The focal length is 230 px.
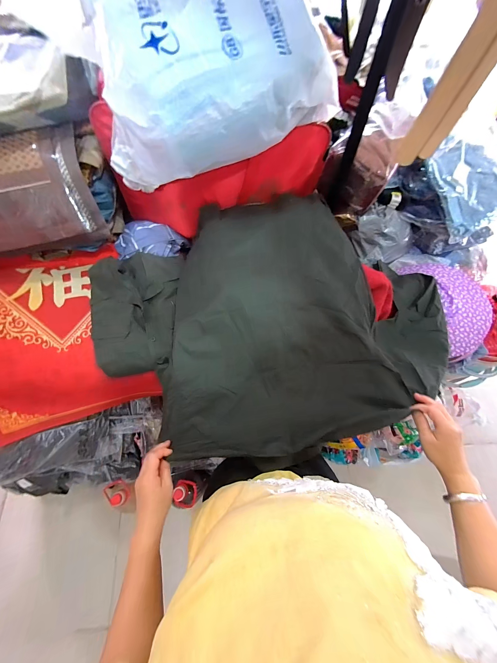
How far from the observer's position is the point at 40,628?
3.438 feet

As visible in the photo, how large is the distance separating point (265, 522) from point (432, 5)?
1.241 metres

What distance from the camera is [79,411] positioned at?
88.0cm

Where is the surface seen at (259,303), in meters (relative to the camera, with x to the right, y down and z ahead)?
(0.027, -0.067, 0.567)

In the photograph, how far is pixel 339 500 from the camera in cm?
26.3

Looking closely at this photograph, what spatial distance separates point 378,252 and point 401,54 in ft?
1.428

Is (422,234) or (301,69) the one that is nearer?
(301,69)

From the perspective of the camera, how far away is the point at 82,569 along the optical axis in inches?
45.13

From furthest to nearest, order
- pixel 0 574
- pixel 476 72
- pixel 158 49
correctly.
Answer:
1. pixel 0 574
2. pixel 158 49
3. pixel 476 72

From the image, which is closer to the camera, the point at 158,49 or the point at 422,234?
the point at 158,49

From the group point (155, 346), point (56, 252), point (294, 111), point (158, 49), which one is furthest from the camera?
point (56, 252)

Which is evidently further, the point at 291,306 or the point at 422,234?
the point at 422,234

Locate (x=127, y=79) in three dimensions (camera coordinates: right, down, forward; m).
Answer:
(-0.221, -0.458, 0.428)

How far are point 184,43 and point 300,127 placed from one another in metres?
0.273

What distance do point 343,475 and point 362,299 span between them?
1.115 m

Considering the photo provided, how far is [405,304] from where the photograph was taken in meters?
0.681

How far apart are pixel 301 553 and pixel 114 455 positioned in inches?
40.28

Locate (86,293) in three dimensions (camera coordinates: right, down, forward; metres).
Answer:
(-0.504, -0.119, 0.731)

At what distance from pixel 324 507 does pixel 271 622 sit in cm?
10.4

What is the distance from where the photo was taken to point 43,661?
102.9 cm

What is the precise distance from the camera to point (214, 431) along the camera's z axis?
50.7cm

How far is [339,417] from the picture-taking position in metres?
0.512

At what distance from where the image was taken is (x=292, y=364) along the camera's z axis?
0.557 m
